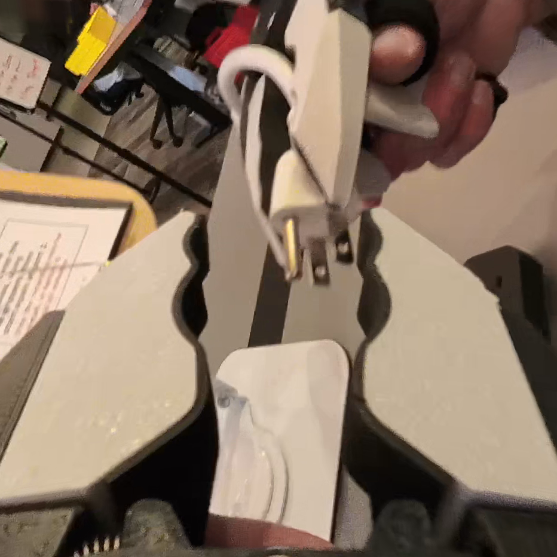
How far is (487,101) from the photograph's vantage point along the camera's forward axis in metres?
0.21

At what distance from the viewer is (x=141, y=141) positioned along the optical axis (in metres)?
3.91

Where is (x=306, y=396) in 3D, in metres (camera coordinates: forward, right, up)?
(0.371, 0.022, -0.088)

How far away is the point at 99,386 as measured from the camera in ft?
0.25

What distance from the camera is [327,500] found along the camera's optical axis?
0.32m

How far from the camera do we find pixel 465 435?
69mm

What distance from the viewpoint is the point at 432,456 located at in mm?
67

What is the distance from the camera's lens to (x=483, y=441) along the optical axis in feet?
0.23

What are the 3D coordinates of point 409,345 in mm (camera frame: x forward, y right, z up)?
(83, 23, -11)

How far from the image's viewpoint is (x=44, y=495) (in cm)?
6.3

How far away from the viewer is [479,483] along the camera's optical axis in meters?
0.06

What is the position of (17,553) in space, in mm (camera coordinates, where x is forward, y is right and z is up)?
(57, -30, -31)
